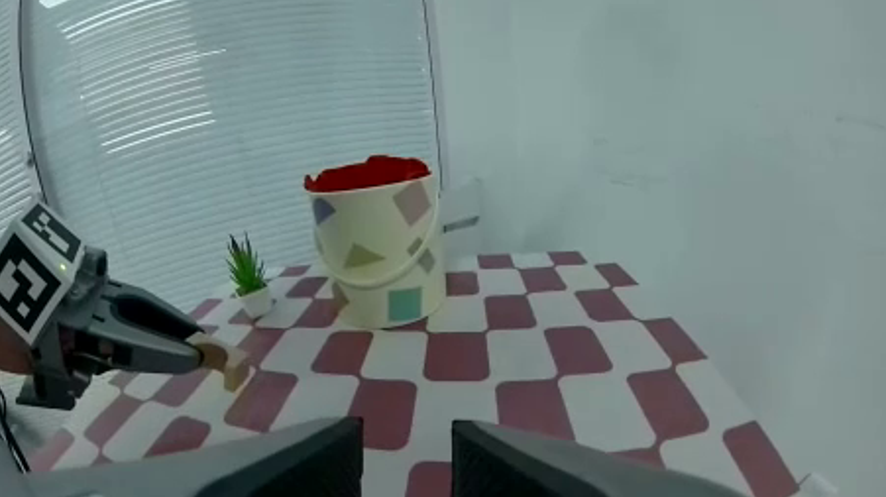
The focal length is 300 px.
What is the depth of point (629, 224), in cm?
66.0
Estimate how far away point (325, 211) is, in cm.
34.7
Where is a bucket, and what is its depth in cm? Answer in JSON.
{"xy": [378, 244], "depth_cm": 34.8}
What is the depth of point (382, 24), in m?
0.64
